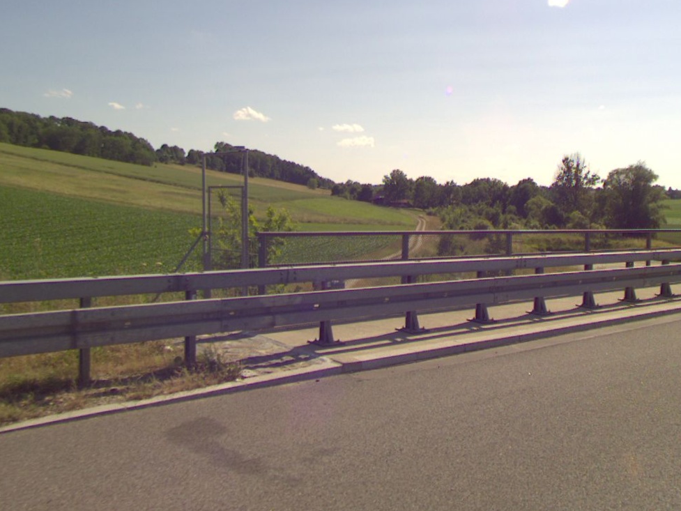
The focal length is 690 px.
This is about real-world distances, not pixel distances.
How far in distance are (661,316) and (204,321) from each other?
24.9ft

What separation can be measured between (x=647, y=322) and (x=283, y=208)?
277 inches

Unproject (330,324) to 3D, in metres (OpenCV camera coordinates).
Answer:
(-0.11, 0.78, 8.27)

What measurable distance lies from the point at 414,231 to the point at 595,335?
2.76m

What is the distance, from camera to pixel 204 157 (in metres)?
9.19

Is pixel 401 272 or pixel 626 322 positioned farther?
pixel 626 322

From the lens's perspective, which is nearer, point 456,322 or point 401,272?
point 401,272

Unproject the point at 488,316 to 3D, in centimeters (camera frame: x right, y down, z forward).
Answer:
(198, 77, 924)

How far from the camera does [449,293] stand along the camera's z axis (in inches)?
332

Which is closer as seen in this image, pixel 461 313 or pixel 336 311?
pixel 336 311

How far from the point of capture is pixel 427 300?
8.15m

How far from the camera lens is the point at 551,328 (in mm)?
9014

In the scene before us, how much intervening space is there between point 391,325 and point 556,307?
335 cm

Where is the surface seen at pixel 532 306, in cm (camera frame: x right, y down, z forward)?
(299, 75, 1078)

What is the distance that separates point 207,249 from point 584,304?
592 centimetres

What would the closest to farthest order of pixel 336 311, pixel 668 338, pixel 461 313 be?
pixel 336 311 < pixel 668 338 < pixel 461 313

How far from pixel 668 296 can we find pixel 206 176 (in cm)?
859

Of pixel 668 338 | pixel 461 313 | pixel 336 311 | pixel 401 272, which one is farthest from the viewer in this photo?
pixel 461 313

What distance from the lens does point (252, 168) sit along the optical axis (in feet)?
27.6

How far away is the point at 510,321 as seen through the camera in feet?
30.9

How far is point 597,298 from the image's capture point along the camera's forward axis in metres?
11.7

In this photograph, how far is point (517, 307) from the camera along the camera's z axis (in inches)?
417

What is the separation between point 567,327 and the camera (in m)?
9.11
